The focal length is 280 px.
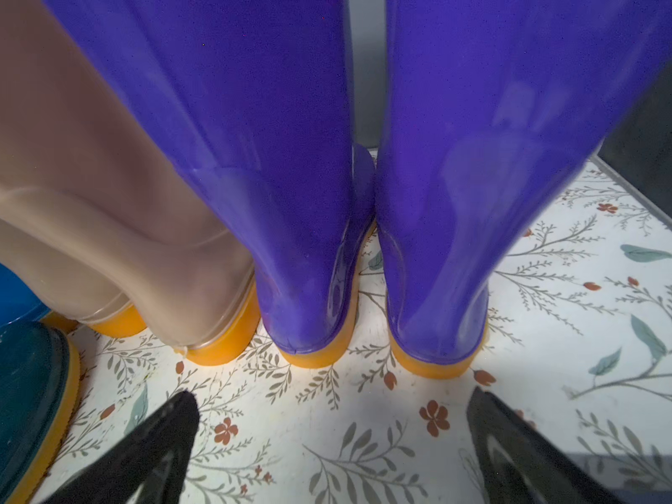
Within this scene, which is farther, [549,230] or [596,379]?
[549,230]

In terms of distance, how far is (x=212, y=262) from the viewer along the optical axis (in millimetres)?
182

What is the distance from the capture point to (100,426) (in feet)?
0.626

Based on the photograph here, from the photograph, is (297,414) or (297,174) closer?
(297,174)

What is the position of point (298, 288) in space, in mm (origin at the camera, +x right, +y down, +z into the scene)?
(-18, 17, 139)

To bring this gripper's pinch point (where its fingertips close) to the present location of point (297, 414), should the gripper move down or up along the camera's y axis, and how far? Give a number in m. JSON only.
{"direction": "down", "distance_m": 0.045}

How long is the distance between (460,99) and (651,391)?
19.9cm

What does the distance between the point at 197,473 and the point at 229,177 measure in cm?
16.6

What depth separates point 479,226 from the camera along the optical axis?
93 millimetres

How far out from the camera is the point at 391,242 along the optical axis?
0.543ft

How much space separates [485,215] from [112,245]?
0.158 metres

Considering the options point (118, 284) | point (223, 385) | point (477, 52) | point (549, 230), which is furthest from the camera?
point (549, 230)

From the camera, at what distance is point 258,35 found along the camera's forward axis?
0.249 feet

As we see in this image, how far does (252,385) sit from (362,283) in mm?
109

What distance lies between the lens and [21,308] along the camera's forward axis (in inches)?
8.72

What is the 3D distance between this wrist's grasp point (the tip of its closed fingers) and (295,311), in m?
0.059

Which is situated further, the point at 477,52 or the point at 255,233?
the point at 255,233

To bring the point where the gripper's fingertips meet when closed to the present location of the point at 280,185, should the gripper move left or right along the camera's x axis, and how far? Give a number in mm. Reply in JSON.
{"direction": "left", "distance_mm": 21}

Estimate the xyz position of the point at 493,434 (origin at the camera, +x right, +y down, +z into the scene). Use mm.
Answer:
(47, 50, 84)

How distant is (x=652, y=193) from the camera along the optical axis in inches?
12.24

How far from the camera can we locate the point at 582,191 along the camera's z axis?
0.275 m

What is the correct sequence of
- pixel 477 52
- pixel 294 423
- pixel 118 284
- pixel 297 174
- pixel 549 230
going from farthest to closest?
pixel 549 230
pixel 294 423
pixel 118 284
pixel 297 174
pixel 477 52

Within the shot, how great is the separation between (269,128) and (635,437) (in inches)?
8.74

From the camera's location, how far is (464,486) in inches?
5.63

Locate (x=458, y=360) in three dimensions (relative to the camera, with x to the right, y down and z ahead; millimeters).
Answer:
(67, 55, 155)

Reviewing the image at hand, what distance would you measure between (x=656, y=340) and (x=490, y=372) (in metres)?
0.103

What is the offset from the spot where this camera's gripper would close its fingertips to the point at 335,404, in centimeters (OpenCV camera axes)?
(-0.1, 4.0, 8.2)
